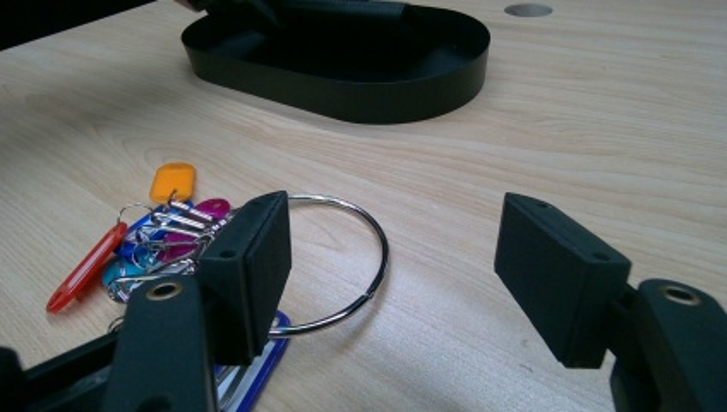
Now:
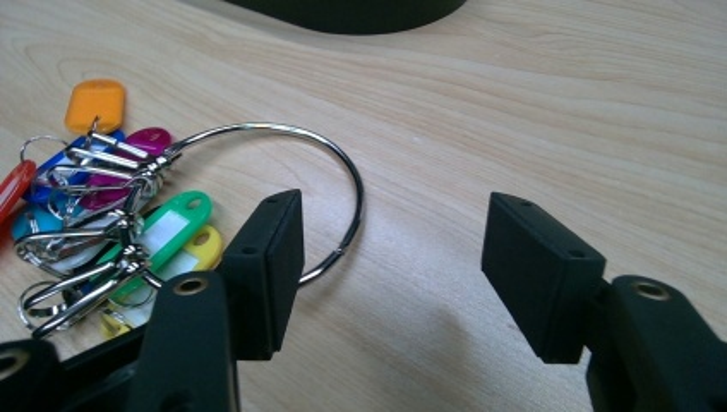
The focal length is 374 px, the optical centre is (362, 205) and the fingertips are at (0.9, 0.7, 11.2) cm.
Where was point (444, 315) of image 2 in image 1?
[460, 353]
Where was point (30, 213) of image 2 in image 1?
[119, 263]
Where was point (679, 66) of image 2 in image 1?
[670, 142]
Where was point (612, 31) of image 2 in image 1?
[607, 115]
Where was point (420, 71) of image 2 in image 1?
[438, 151]
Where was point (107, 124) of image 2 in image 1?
[181, 196]
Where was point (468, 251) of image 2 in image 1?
[481, 299]
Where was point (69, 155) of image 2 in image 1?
[152, 218]
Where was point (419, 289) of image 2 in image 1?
[436, 330]
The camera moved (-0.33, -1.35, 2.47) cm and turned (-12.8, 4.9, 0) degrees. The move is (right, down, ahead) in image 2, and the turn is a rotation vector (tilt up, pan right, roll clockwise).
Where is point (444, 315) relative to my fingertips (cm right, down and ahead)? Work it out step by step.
Match in image 1: (460, 353)
Lens distortion: small
Without the rotation = (460, 353) rotated by (12.8, -4.9, 0) degrees = (422, 261)
Shift in y = 261 - 315 = -54 px
Pixels from centre = 261 - 205 = 56 px
Depth = (focal length × move down - pixels from centre × move ahead) / shift = (374 × (-1.35) - 56 × 2.47) / (-54) = (-504.9 - 138.32) / (-54) = -643.22 / (-54) = 11.9 cm
Right of the camera = (x - centre x) × depth / focal length = (444 - 362) × 11.9 / 374 = 2.6 cm
Down from the camera = (y - centre y) × depth / focal length = (315 - 205) × 11.9 / 374 = 3.5 cm
From the fingertips = (right, down, depth) - fingertips = (2.6, 3.5, 11.9) - (0.9, 0.7, 11.2) = (1.7, 2.8, 0.7) cm
If I closed now, would that point be between the fingertips? no
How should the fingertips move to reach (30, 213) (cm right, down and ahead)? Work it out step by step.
Match in image 1: (119, 263)
Lens distortion: small
Without the rotation = (119, 263) rotated by (12.8, -4.9, 0) degrees = (73, 180)
Shift in x = 73 - 30 = 43 px
Pixels from centre = 73 - 362 = -289 px
Depth = (focal length × move right - pixels from centre × move ahead) / shift = (374 × (-0.33) - (-289) × 2.47) / 43 = (-123.42 - (-713.83)) / 43 = 590.41 / 43 = 13.7 cm
Right of the camera = (x - centre x) × depth / focal length = (30 - 362) × 13.7 / 374 = -12.2 cm
Down from the camera = (y - centre y) × depth / focal length = (213 - 205) × 13.7 / 374 = 0.3 cm
From the fingertips = (right, down, depth) - fingertips = (-12.2, 0.3, 13.7) - (0.9, 0.7, 11.2) = (-13.1, -0.4, 2.5) cm
If I closed now, would that point be between the fingertips? no
